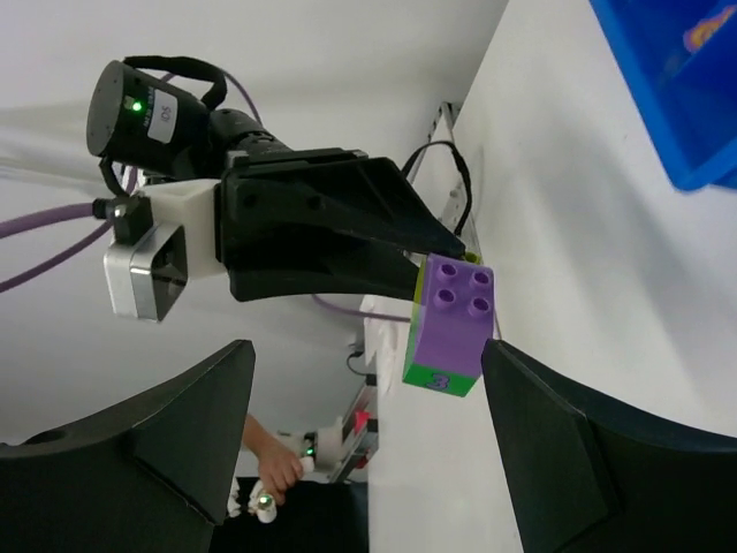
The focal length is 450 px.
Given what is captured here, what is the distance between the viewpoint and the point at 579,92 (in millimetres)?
448

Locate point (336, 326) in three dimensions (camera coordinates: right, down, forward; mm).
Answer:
(-127, 140, 1439)

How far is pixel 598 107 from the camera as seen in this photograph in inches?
16.40

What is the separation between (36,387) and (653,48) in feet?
6.511

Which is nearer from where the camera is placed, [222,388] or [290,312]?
[222,388]

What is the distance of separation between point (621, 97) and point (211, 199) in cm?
35.4

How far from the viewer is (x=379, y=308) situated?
1097 millimetres

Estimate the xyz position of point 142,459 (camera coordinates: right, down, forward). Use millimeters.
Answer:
(-40, 30, 76)

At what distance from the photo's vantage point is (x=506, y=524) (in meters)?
0.462

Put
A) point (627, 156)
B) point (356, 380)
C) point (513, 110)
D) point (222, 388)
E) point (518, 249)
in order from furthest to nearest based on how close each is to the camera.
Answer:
point (356, 380) → point (513, 110) → point (518, 249) → point (627, 156) → point (222, 388)

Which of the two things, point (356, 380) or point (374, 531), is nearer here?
point (374, 531)

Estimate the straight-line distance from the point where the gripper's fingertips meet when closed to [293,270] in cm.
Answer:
11.9

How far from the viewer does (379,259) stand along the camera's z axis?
269mm

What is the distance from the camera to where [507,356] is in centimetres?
12.5

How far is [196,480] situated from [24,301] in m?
1.512

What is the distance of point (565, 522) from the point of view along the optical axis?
8.7cm

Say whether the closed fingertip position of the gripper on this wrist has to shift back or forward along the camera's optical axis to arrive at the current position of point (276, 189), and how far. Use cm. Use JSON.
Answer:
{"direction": "forward", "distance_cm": 7.7}

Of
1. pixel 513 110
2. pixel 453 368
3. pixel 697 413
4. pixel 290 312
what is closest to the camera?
pixel 453 368

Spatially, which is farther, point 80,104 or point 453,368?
point 80,104

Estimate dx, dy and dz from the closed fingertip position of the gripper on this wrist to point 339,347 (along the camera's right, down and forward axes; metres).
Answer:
(-0.123, 0.195, 1.366)

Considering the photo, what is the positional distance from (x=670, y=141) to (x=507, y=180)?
357 millimetres

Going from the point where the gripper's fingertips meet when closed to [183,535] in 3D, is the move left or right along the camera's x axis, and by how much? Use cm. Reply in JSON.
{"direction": "left", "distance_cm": 3.7}

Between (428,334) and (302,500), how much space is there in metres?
0.904

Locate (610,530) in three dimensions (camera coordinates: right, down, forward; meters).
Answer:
(0.037, 0.039, 0.071)

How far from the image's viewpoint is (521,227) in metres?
0.524

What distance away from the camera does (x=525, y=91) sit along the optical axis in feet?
1.827

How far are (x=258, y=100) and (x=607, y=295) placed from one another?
2.400 feet
